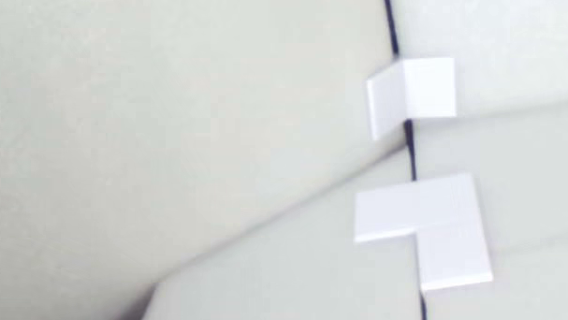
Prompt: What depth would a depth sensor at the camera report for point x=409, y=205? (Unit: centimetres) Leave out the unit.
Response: 66.4

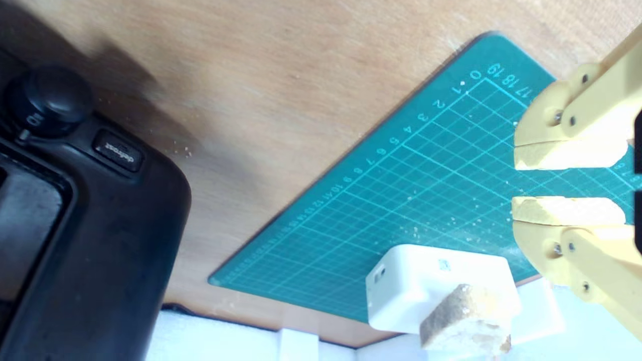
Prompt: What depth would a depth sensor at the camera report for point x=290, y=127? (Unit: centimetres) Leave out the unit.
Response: 28.0

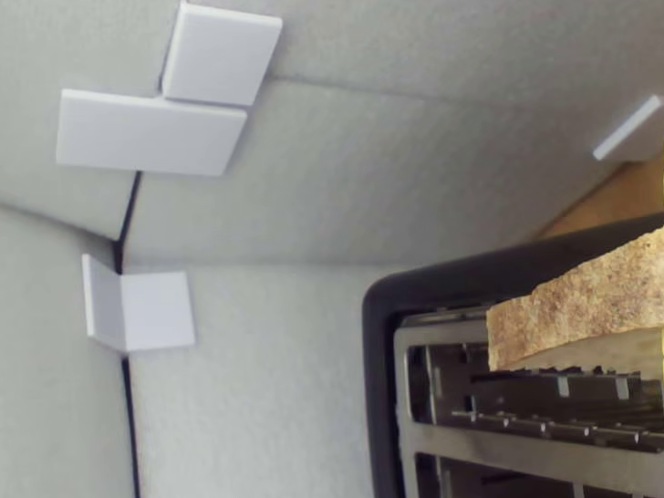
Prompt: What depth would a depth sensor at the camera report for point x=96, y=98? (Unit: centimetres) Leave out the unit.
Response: 41.2

